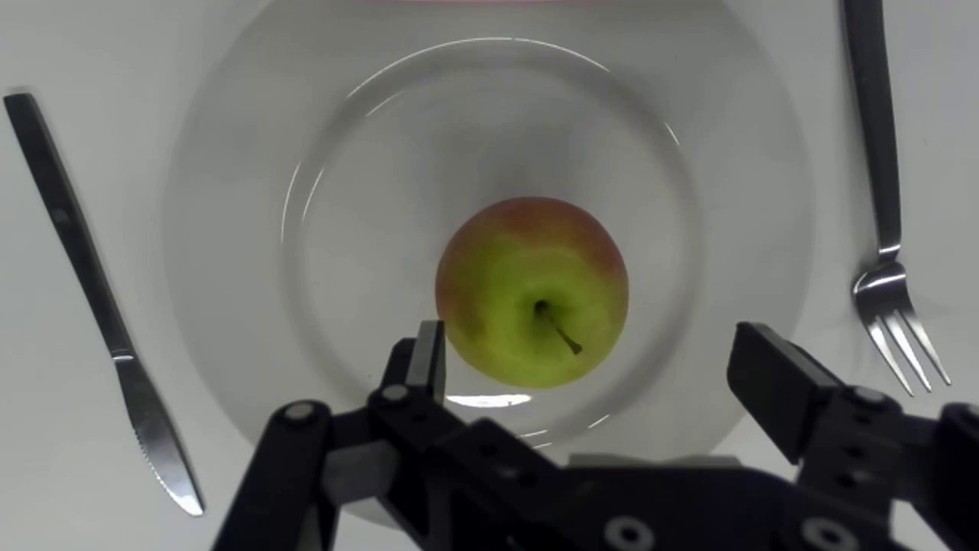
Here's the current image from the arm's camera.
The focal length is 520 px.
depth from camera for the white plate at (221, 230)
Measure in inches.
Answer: I'd estimate 8.1 in.
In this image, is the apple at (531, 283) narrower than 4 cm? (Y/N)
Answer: N
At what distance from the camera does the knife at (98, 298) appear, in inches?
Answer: About 9.0 in from the camera.
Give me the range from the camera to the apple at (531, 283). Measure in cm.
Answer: I'd say 16.0 cm.
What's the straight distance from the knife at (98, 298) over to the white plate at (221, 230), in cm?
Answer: Roughly 7.5 cm in a straight line.
